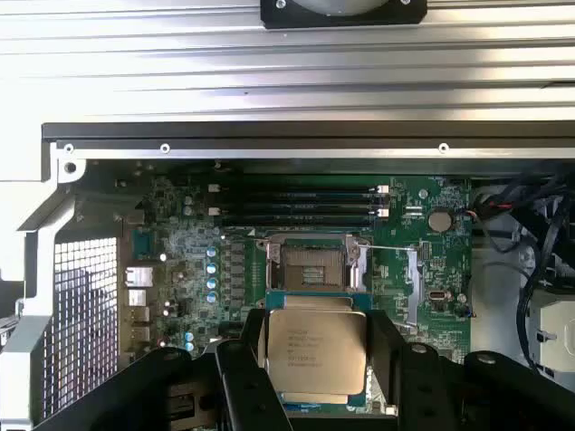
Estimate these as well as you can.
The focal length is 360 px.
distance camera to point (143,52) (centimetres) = 35.8
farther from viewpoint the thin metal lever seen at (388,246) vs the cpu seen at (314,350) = thin metal lever
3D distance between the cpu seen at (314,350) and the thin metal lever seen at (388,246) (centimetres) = 20.7
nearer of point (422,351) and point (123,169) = point (422,351)
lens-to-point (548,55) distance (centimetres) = 34.0
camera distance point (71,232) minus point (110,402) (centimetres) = 13.9
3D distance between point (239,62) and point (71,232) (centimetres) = 22.9
